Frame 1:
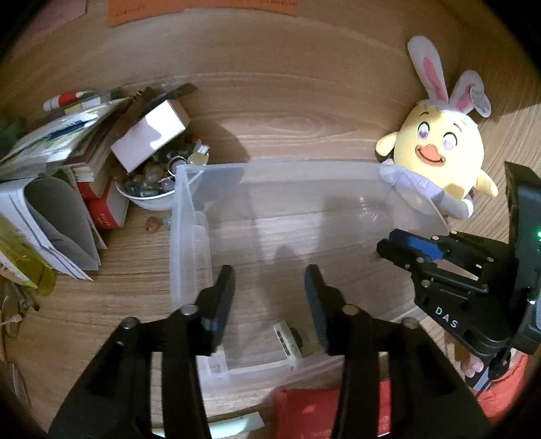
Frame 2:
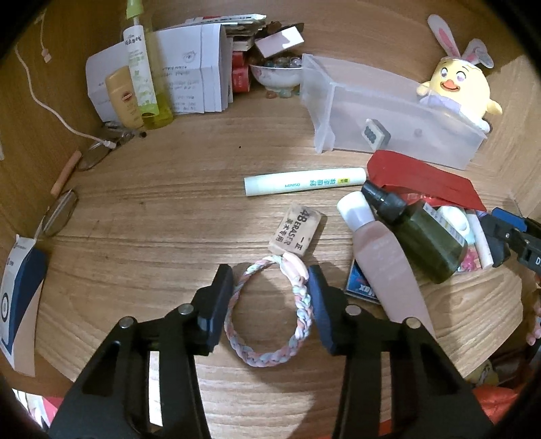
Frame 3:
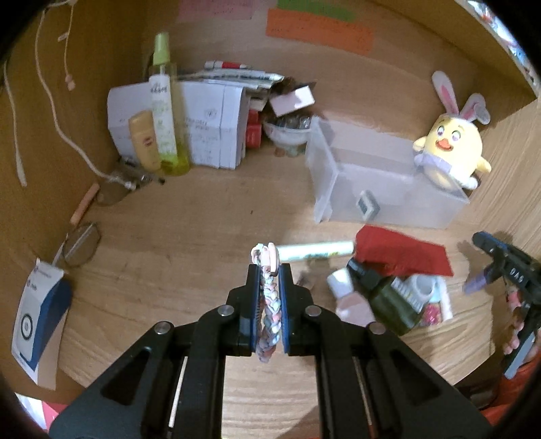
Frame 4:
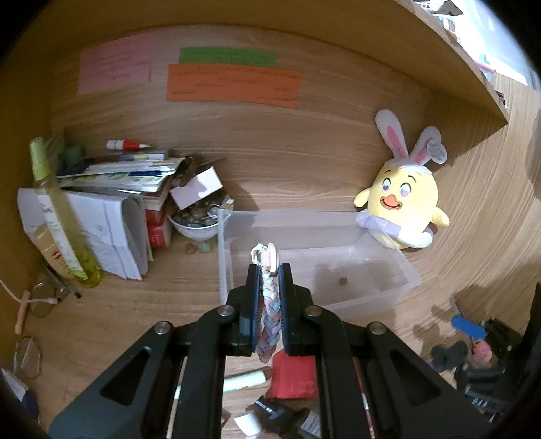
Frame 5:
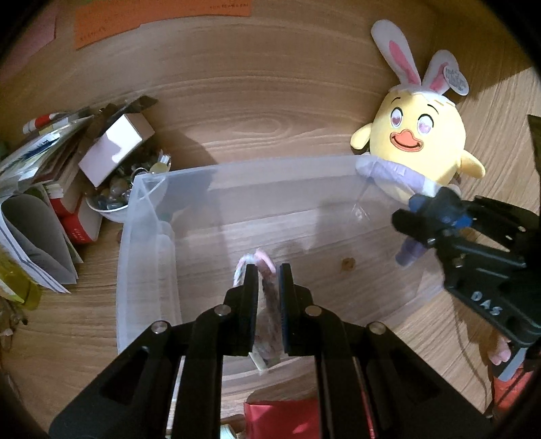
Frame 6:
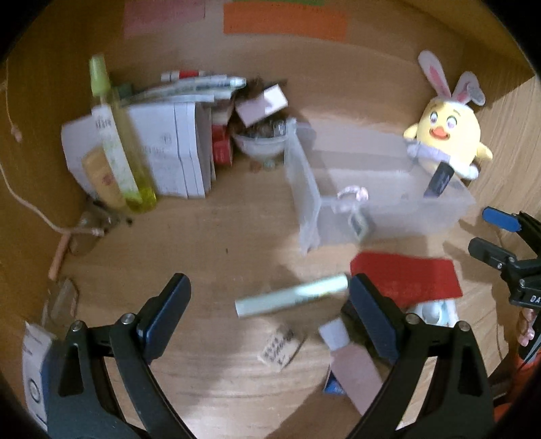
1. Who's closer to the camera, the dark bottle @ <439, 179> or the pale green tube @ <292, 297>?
the pale green tube
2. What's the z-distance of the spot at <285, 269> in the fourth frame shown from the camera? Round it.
approx. 11 centimeters
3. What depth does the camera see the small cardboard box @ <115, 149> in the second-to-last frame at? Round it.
approx. 15 centimeters
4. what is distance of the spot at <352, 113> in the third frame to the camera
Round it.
approx. 39 centimeters
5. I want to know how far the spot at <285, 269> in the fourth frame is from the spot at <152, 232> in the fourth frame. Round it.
approx. 24 centimeters
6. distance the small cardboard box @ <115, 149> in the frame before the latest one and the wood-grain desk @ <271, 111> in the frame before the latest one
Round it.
approx. 19 centimeters
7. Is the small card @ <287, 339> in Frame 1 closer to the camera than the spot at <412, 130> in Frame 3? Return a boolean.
true
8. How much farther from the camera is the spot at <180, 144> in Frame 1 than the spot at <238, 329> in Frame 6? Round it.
3 centimeters
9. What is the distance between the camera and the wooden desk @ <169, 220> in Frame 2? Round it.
approx. 15 centimeters
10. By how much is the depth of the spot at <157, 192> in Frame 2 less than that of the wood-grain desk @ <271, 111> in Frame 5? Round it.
8 centimeters
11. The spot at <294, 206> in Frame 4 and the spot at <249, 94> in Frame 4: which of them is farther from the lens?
the spot at <294, 206> in Frame 4
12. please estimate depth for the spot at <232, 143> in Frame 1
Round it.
approx. 26 centimeters
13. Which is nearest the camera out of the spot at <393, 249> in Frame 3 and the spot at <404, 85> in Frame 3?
the spot at <393, 249> in Frame 3
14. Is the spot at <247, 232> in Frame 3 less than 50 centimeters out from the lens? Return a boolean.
true
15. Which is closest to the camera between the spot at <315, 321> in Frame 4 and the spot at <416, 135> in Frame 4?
the spot at <315, 321> in Frame 4
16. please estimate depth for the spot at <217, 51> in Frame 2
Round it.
approx. 18 centimeters
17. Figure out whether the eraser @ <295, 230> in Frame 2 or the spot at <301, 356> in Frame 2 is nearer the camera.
the spot at <301, 356> in Frame 2
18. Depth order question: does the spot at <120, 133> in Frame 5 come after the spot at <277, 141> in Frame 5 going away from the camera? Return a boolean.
false
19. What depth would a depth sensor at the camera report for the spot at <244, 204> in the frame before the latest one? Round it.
approx. 21 centimeters
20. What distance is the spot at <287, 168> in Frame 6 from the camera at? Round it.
approx. 30 centimeters
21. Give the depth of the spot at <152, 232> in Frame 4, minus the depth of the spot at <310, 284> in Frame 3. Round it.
7 centimeters
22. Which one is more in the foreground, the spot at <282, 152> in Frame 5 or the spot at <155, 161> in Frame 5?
the spot at <155, 161> in Frame 5
